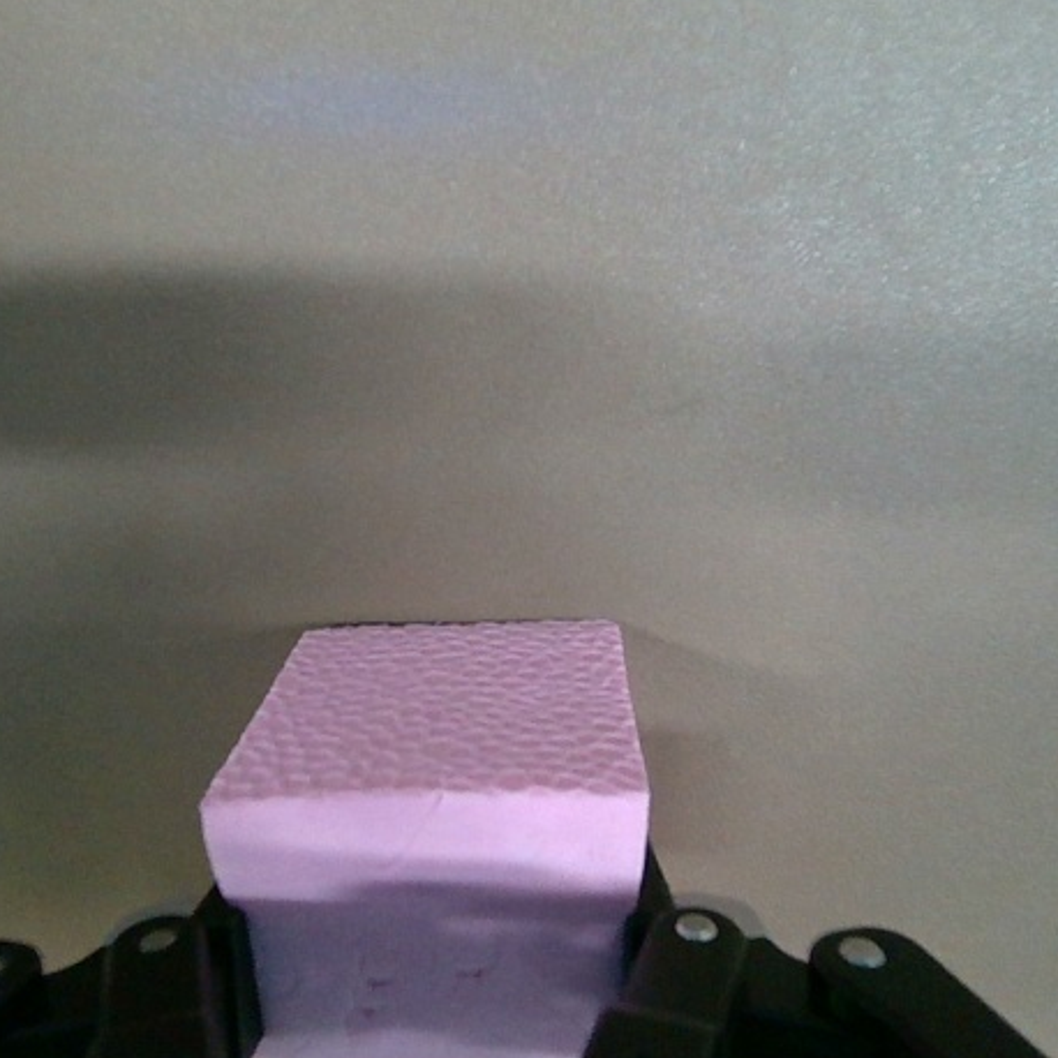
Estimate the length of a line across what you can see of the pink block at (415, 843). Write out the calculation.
Real size ≈ 5.7 cm
Opposite edges: (206, 843), (645, 843)
Size in the image = 645 - 206 = 439 px
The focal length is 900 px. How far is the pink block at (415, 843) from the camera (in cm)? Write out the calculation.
Depth = focal length · real size / size in the image = 900 · 5.7 / 439 = 11.7 cm
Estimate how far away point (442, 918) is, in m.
0.119
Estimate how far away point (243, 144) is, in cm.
15.3
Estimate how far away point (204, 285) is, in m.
0.160
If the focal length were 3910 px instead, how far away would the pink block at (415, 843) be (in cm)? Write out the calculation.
Depth = focal length · real size / size in the image = 3910 · 5.7 / 439 = 50.8 cm
